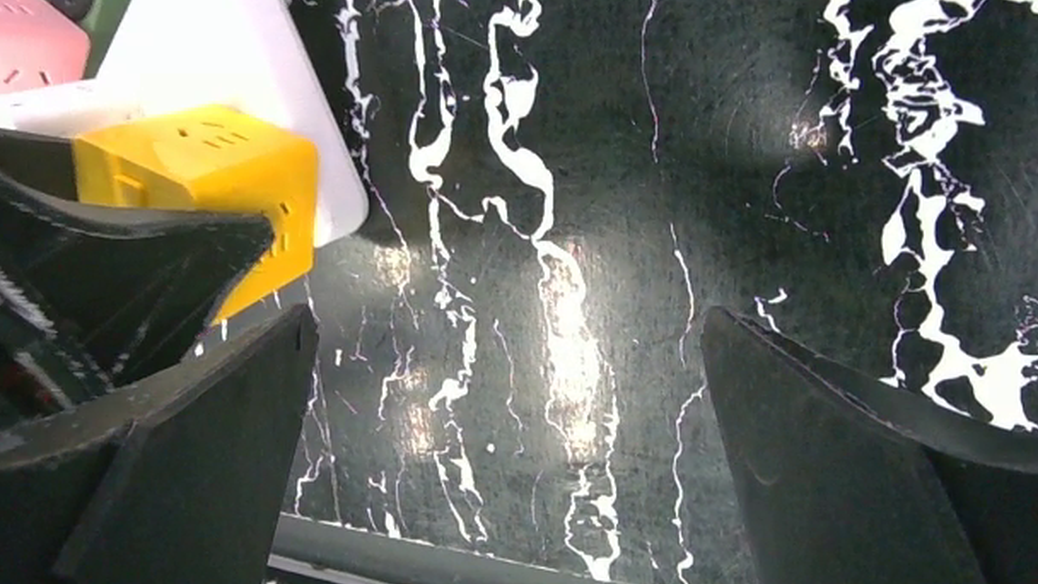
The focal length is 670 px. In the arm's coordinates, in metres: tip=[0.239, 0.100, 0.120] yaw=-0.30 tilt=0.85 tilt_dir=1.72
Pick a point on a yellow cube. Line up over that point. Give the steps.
Yellow cube: pixel (219, 159)
Going straight down, the gripper lands at: (645, 248)
Offset right in the picture ~ -0.125 m
Offset up in the picture ~ 0.034 m
Picture right, in the arm's axes = (cos(yaw), sin(yaw)) = (cos(-0.30), sin(-0.30)) = (0.955, -0.296)
Picture up, in the arm's axes = (-sin(yaw), cos(yaw)) = (0.296, 0.955)
Move = offset right * picture right + offset up * picture up = -0.125 * (0.955, -0.296) + 0.034 * (0.296, 0.955) = (-0.109, 0.069) m
Goal = tip + move = (0.239, 0.100) + (-0.109, 0.069) = (0.130, 0.169) m
Length of the move = sqrt((-0.109)**2 + 0.069**2) = 0.129 m
Lined up already (within 0.02 m)? 0.129 >= 0.02, so no
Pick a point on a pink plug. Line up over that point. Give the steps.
Pink plug: pixel (21, 45)
Going straight down, the gripper lands at: (645, 248)
Offset right in the picture ~ -0.257 m
Offset up in the picture ~ 0.084 m
Picture right, in the arm's axes = (cos(yaw), sin(yaw)) = (cos(-0.30), sin(-0.30)) = (0.955, -0.296)
Picture up, in the arm's axes = (-sin(yaw), cos(yaw)) = (0.296, 0.955)
Move = offset right * picture right + offset up * picture up = -0.257 * (0.955, -0.296) + 0.084 * (0.296, 0.955) = (-0.221, 0.156) m
Goal = tip + move = (0.239, 0.100) + (-0.221, 0.156) = (0.018, 0.256) m
Length of the move = sqrt((-0.221)**2 + 0.156**2) = 0.271 m
Lined up already (within 0.02 m)? 0.271 >= 0.02, so no
